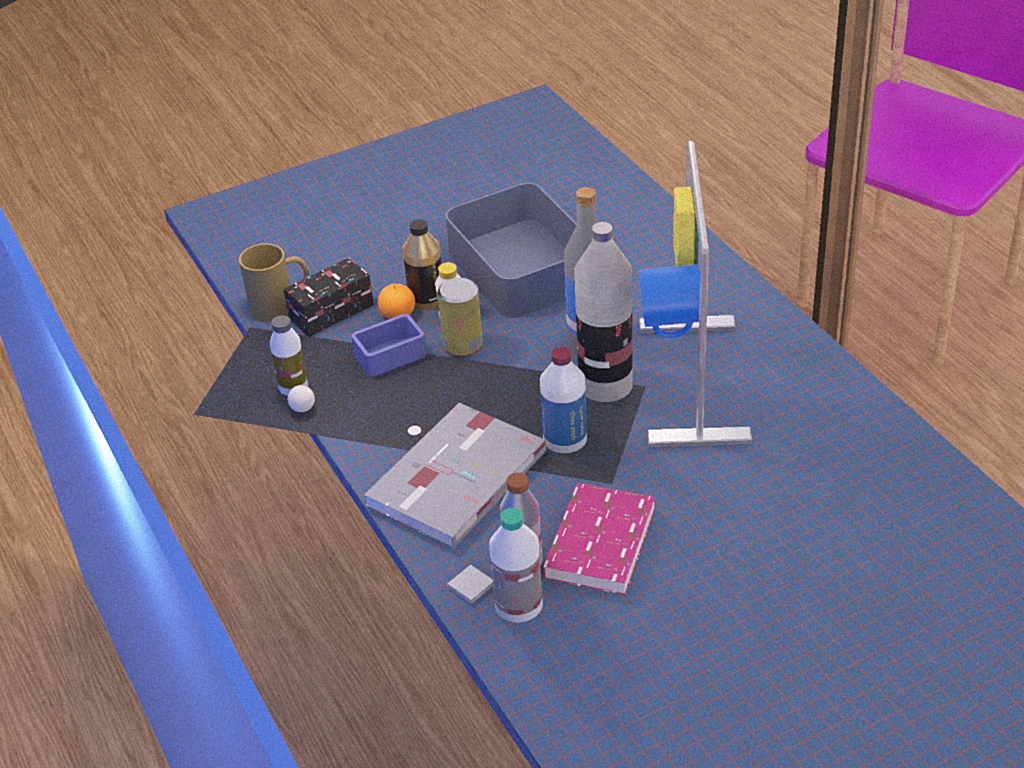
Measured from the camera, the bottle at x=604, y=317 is 2.5 m away.
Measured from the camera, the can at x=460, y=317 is 2.6 m away.
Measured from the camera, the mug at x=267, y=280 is 2.7 m away.
